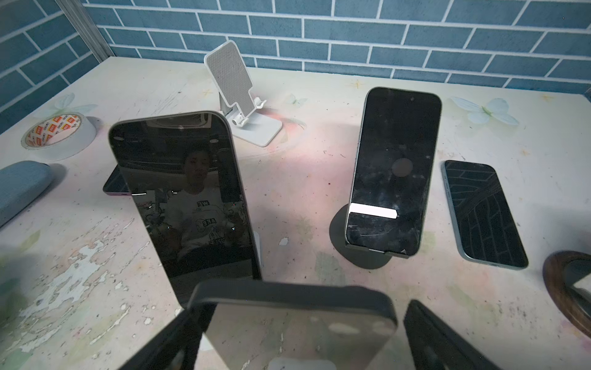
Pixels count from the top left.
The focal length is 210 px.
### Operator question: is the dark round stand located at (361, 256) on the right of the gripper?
yep

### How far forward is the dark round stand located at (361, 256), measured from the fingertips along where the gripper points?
approx. 13.2 cm

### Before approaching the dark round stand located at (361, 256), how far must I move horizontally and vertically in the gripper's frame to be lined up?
right: 7.6 cm, then down: 9.0 cm

